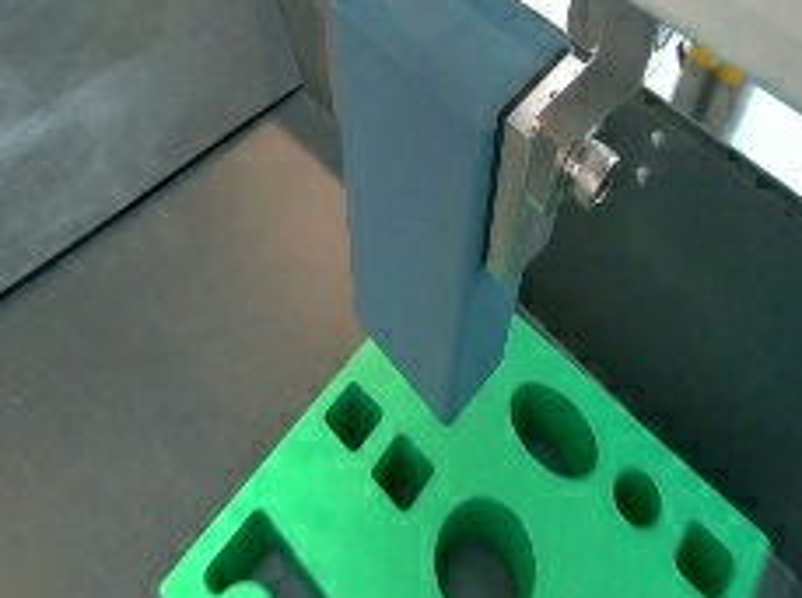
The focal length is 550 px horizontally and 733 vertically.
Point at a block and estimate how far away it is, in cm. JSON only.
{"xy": [432, 57], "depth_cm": 12.1}
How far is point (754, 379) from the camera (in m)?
0.319
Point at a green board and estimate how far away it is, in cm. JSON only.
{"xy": [611, 550], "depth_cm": 28.8}
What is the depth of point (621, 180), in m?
0.345
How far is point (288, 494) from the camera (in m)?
0.299
